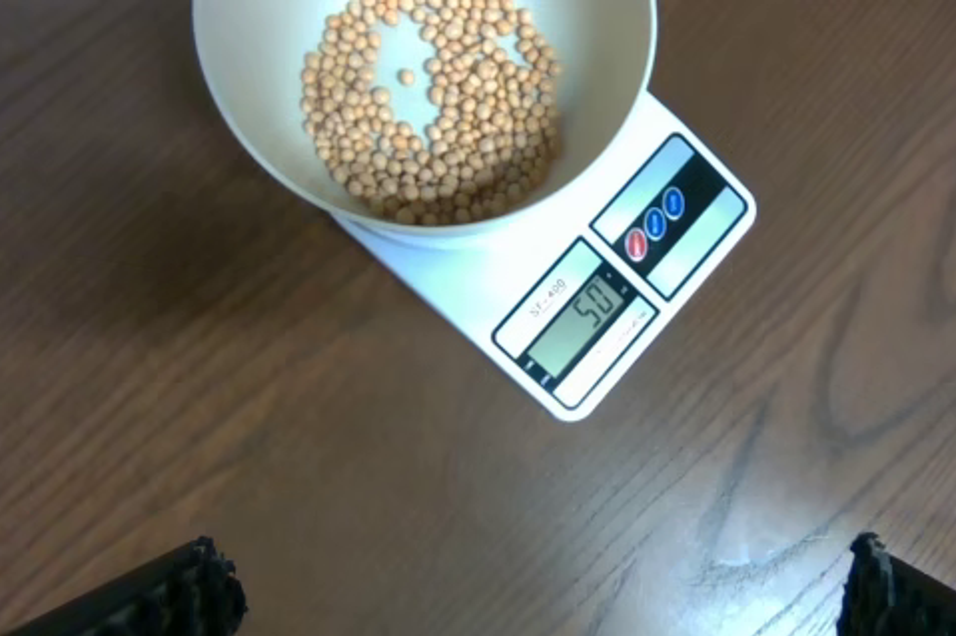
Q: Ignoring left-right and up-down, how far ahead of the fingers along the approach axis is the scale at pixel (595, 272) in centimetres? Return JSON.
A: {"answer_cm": 23.3}
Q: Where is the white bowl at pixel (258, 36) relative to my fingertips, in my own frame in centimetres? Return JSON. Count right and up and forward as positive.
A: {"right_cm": -11.3, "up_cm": 7.5, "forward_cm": 21.3}
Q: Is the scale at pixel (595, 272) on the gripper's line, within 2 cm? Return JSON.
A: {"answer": false}
